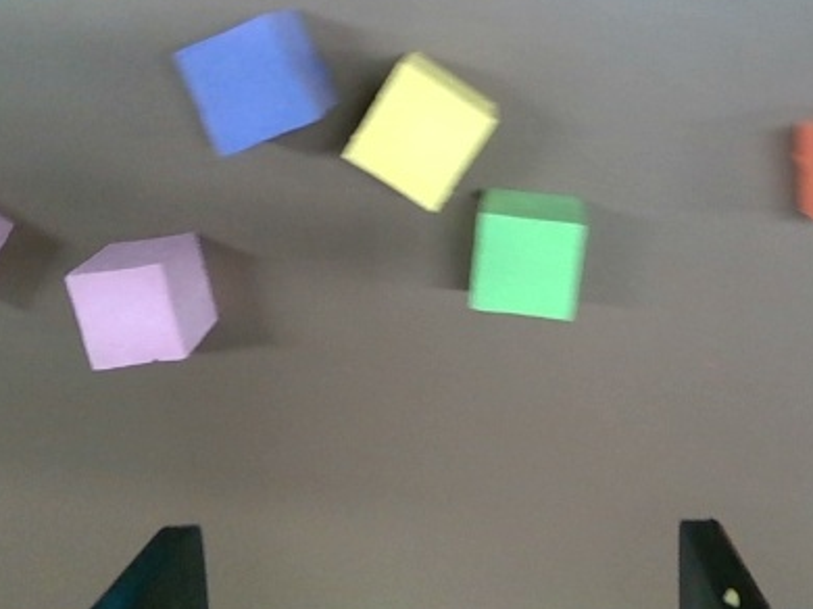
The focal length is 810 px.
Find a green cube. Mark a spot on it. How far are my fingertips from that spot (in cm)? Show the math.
Where the fingertips would meet: at (443, 532), depth ≈ 16.4 cm
Green cube: at (530, 236), depth ≈ 46.2 cm
Ahead = object depth - fingertip depth = 46.2 - 16.4 = 29.8 cm
Right of the fingertips ≈ 3.0 cm
Down from the fingertips ≈ -6.1 cm
Distance = √(ahead² + right² + down²) = √(29.8² + 3.0² + (-6.1)²) = 30.6 cm
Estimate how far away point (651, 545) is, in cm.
59.3
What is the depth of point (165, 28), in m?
0.49
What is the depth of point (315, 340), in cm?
54.8
